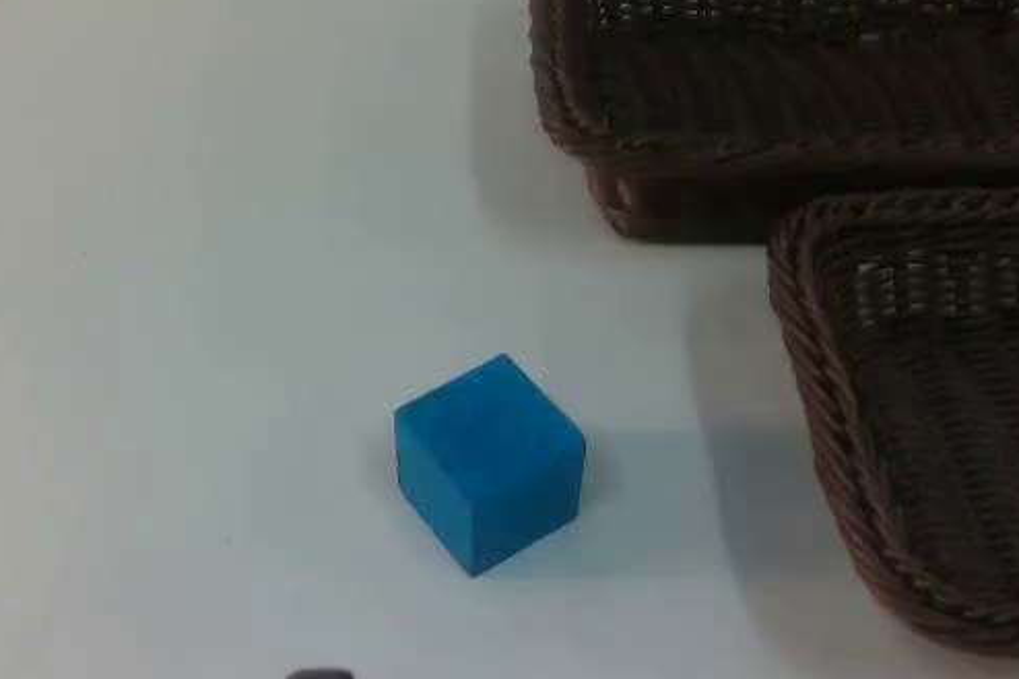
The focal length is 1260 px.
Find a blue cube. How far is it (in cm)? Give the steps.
Position in the image: (491, 457)
Endpoints: (446, 385), (537, 540)
Size in pixels = sqrt((537 - 446)^2 + (540 - 385)^2) = 180 px
Physical size ≈ 6.5 cm
Depth = focal length * physical size / size in pixels = 1260 * 6.5 / 180 = 45.5 cm
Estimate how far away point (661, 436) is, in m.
0.491
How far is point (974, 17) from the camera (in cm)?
62.4
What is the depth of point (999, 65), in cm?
60.8
